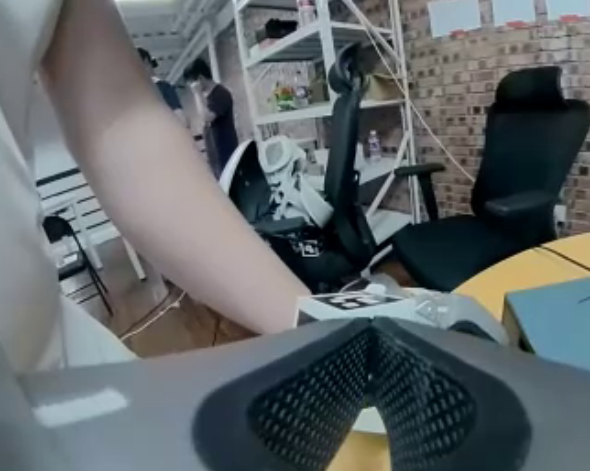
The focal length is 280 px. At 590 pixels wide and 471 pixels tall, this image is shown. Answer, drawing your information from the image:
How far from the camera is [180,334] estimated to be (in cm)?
163.3

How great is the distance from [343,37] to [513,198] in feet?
3.974

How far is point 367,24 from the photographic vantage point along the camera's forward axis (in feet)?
3.634

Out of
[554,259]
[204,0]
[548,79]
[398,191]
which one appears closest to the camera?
[554,259]

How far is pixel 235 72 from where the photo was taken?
318.2 cm

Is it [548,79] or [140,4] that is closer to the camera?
[548,79]

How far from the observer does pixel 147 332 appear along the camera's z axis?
170.2cm

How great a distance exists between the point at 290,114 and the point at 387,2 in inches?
36.13

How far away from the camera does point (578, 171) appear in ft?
2.702

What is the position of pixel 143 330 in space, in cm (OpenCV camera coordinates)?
(-94.9, 60.3, 172.2)

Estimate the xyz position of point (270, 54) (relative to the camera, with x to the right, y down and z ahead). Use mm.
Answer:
(-194, -1049, 1447)

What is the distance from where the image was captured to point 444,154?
1.420 meters

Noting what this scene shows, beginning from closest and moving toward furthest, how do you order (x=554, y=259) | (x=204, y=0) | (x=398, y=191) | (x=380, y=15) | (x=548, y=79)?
(x=554, y=259), (x=548, y=79), (x=380, y=15), (x=398, y=191), (x=204, y=0)

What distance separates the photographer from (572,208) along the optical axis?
911 mm

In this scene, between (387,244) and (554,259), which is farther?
(387,244)

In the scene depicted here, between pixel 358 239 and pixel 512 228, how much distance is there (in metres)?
0.620

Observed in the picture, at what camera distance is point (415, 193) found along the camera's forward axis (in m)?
1.714

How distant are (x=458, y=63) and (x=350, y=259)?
116.3 centimetres

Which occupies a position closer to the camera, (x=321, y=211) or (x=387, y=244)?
(x=321, y=211)

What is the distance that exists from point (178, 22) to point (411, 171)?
12.846ft

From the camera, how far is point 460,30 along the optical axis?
982mm

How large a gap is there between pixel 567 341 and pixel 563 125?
3.024 feet

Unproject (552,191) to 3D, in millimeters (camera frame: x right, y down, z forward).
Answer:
(864, -117, 676)
